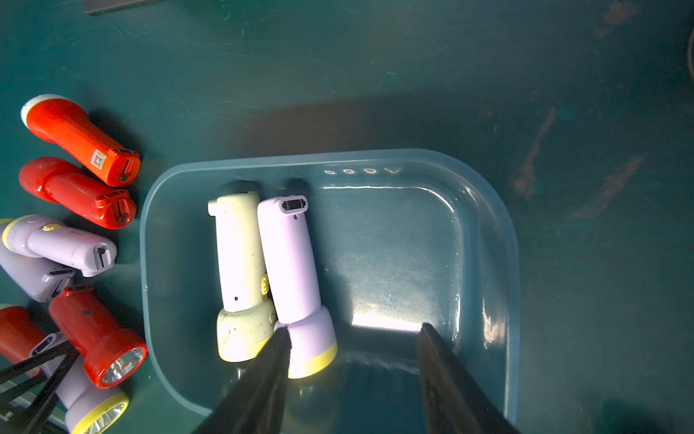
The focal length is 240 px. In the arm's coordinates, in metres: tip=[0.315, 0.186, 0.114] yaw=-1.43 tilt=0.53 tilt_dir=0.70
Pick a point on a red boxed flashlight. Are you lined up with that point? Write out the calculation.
Red boxed flashlight: at (90, 204)
Going straight down, the gripper lands at: (386, 272)
Error right in the picture: about -0.290 m
Error up in the picture: about 0.047 m
Picture right, in the arm's axes = (cos(yaw), sin(yaw)) = (cos(-1.43), sin(-1.43)) = (0.140, -0.990)
Picture up, in the arm's axes = (-sin(yaw), cos(yaw)) = (0.990, 0.140)
Move = error right * picture right + error up * picture up = -0.290 * (0.140, -0.990) + 0.047 * (0.990, 0.140) = (0.006, 0.294) m
New position = tip + move = (0.315, 0.186) + (0.006, 0.294) = (0.321, 0.480) m
Length of the move = sqrt(0.006^2 + 0.294^2) = 0.294 m
Lined up (within 0.02 m)? 0.294 >= 0.02, so no
